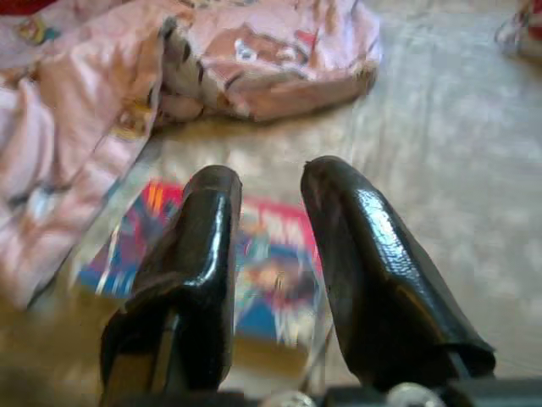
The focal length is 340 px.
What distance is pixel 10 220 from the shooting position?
320 mm

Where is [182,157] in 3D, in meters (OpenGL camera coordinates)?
(-0.110, 0.053, -0.429)

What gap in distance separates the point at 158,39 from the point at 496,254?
464mm

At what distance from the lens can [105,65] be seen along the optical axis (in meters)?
0.456

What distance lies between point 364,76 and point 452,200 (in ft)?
0.846

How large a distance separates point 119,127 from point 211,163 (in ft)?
0.382

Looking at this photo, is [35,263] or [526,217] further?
[526,217]

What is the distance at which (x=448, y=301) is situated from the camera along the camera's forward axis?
0.069 metres

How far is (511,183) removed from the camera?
422mm

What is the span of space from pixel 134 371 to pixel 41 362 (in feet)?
0.973

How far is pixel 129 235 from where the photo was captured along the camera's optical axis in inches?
12.94

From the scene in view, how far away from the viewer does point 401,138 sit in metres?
0.479

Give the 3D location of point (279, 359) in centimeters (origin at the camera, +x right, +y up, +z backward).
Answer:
(0.8, -12.7, -26.7)

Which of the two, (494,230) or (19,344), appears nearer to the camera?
(19,344)

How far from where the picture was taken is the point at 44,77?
0.444 metres

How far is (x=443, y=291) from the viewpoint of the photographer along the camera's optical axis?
0.228ft
